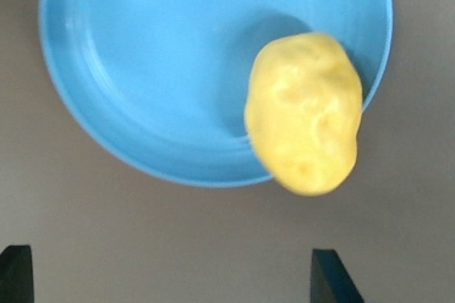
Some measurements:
Q: Is the breadth of the potato @ <306, 110> smaller than 3.3 centimetres?
A: No.
Q: distance camera the potato @ <306, 110>
Round it.
A: 25 centimetres.
Q: Looking at this picture, how long is the potato @ <306, 110>? Round it.
A: 9 centimetres.
Q: Let me know the depth of the plate @ <180, 10>. Round it.
A: 28 centimetres.
